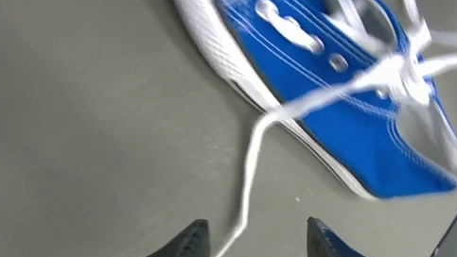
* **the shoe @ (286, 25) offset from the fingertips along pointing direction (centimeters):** 10.9
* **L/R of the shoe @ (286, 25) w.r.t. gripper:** right
